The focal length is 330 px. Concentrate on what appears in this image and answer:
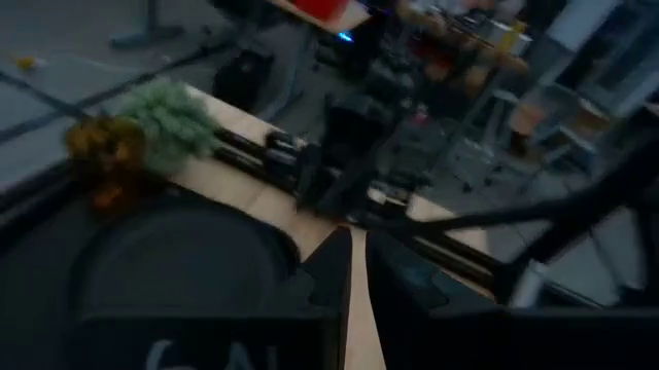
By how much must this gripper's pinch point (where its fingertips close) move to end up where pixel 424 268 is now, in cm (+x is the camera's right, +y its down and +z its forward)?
(1.1, -0.1, -3.4)

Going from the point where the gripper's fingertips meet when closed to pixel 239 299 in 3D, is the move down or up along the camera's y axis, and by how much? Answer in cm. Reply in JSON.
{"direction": "down", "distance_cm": 13.1}

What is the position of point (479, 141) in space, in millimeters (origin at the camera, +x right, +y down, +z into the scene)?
(1153, -367, 2599)

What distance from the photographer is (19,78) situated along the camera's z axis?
175.0 centimetres

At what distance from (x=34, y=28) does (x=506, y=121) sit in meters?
3.228

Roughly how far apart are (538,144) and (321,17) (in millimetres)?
1957

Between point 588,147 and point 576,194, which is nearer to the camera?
point 576,194

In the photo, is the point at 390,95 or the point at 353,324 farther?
the point at 353,324

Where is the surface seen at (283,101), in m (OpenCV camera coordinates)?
(-0.331, -0.597, 2.287)

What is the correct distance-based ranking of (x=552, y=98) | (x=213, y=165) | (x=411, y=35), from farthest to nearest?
(x=552, y=98) → (x=411, y=35) → (x=213, y=165)

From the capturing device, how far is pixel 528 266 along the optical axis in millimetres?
589

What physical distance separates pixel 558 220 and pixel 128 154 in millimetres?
668

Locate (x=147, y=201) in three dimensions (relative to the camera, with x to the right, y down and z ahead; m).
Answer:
(-0.270, 0.020, 0.486)

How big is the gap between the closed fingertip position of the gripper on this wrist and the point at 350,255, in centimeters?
2.4

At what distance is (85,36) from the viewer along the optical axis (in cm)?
224.3

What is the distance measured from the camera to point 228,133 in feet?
2.254

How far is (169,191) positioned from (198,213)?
6.0 cm

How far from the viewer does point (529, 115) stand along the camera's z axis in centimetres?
231.6

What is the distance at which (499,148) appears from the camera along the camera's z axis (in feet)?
8.650

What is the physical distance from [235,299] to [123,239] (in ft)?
0.555

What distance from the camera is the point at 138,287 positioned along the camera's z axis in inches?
16.17

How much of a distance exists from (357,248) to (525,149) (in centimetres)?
266.5

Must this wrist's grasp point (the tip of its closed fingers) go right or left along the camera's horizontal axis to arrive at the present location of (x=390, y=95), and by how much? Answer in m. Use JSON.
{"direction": "right", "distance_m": 0.057}

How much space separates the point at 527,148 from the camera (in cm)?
271.6

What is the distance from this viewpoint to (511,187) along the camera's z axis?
8.397 ft

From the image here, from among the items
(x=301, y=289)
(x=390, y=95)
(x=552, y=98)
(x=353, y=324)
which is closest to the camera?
(x=301, y=289)

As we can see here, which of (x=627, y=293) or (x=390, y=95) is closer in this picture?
(x=390, y=95)
